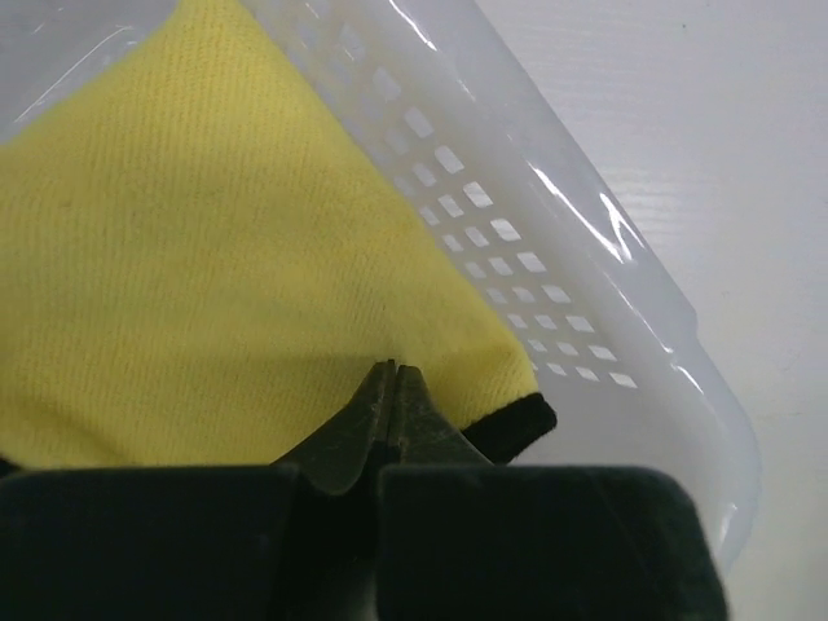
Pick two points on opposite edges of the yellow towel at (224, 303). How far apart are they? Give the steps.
True size ≈ 12.1 cm
Endpoints: (22, 465), (381, 178)
Size in the image = √((381 − 22)² + (465 − 178)²) = 460 px
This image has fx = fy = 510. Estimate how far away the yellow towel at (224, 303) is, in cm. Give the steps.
Distance = focal length × true size ÷ size in the image = 510 × 12.1 ÷ 460 = 13.4 cm
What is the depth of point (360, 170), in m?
0.136
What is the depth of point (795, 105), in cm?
23.0
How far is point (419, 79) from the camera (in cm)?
10.0
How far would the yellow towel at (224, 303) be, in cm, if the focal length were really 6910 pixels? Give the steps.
Distance = focal length × true size ÷ size in the image = 6910 × 12.1 ÷ 460 = 181.8 cm
